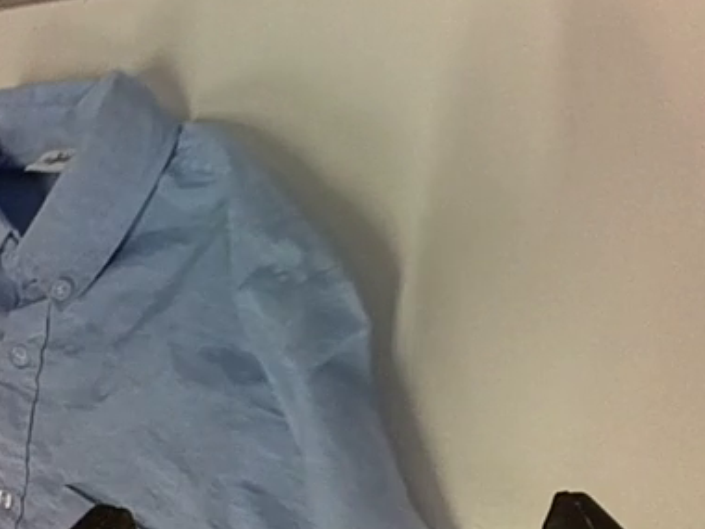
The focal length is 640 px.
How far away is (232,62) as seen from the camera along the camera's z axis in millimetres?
323

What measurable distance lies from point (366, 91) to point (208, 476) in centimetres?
19.5

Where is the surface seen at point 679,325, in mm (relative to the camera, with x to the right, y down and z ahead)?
(131, 26, 233)

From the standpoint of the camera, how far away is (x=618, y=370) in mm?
238

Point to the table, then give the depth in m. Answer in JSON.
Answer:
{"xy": [594, 236], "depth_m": 0.250}

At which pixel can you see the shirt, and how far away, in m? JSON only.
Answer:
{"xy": [130, 383], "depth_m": 0.305}

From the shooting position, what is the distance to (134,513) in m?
0.29

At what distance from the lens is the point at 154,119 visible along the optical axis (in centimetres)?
31.3

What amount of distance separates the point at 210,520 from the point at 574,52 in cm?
27.2

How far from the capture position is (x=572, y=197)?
25.6cm

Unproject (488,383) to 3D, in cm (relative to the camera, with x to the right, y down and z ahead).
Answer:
(5.5, 4.9, 25.4)

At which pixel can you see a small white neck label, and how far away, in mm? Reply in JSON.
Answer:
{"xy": [52, 160], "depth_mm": 335}

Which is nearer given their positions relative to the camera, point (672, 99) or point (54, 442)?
point (672, 99)

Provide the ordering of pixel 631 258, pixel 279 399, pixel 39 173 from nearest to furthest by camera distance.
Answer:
pixel 631 258, pixel 279 399, pixel 39 173

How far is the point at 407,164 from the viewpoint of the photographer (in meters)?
0.28

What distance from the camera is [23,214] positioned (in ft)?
1.08

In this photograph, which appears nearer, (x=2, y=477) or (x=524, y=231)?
(x=524, y=231)

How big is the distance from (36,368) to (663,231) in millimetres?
327

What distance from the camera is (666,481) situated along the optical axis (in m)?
0.22

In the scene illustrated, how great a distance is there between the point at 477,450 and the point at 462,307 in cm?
6.0
